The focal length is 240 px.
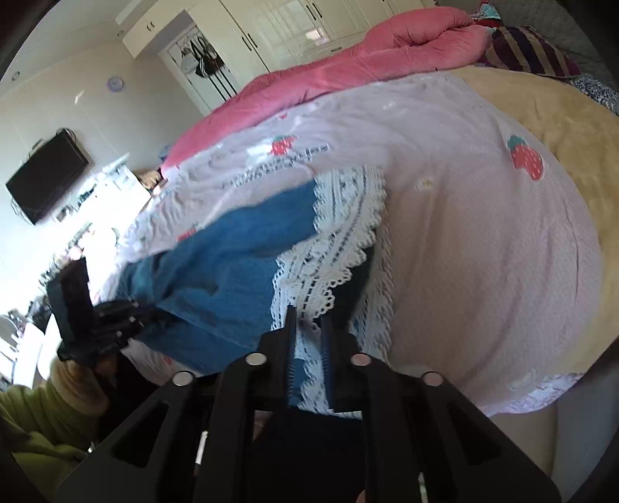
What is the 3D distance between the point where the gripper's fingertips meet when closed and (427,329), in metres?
0.09

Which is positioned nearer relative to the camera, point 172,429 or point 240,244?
point 172,429

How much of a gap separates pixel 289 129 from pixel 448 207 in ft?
1.58

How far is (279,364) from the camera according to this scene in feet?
0.25

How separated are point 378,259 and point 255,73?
297.8 cm

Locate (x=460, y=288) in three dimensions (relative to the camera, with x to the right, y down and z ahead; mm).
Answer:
(112, 25, 146)

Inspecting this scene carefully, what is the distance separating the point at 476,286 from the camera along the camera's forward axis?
141 millimetres

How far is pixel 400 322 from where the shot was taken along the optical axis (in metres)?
0.16

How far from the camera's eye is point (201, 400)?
0.06 metres

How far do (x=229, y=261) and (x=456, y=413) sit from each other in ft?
0.84

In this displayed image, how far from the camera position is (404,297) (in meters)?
0.16

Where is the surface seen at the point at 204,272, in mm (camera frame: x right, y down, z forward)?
(-130, 22, 280)

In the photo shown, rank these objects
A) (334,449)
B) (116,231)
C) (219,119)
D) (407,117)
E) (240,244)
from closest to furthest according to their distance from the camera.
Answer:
(334,449) < (240,244) < (407,117) < (219,119) < (116,231)

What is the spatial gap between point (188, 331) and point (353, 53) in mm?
1209

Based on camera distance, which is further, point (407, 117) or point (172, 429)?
point (407, 117)

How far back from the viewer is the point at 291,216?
23.7cm

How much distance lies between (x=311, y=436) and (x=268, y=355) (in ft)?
0.39

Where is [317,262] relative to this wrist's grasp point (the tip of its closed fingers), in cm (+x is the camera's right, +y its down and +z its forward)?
(0.5, -3.2, 1.6)

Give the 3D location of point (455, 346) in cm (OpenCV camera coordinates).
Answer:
(10.7, 6.7, 13.8)

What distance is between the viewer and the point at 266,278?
8.47 inches

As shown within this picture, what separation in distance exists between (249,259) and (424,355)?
0.610 feet

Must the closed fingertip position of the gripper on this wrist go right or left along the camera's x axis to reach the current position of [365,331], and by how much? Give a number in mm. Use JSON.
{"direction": "right", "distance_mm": 39}

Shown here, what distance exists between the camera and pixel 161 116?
2.25 metres

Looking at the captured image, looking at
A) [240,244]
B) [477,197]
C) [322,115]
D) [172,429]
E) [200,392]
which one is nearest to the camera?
[172,429]

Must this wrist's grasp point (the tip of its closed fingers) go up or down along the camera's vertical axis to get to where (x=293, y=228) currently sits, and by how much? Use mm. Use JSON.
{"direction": "up", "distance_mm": 62}

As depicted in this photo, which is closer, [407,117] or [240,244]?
[240,244]

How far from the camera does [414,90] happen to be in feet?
1.27
